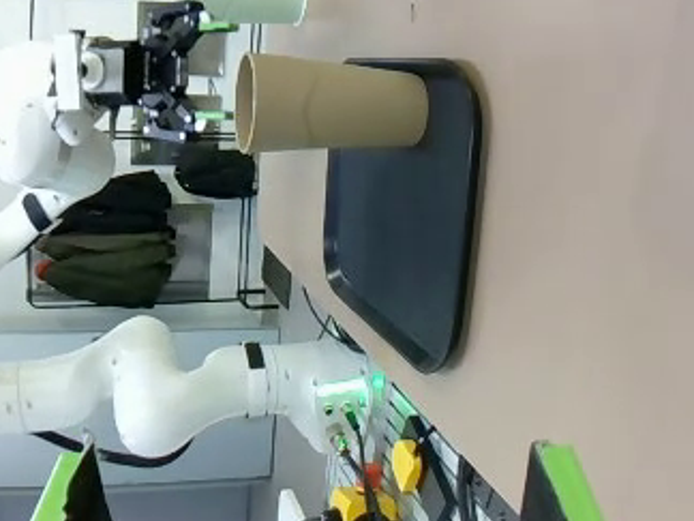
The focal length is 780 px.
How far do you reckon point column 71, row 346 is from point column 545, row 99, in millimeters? approximately 4088 mm
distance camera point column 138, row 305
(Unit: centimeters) approximately 443 cm
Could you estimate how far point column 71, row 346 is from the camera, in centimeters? approximately 418 cm
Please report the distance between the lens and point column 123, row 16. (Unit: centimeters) approximately 423 cm
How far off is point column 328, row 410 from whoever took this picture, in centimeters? approximately 116 cm
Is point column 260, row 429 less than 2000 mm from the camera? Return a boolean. false
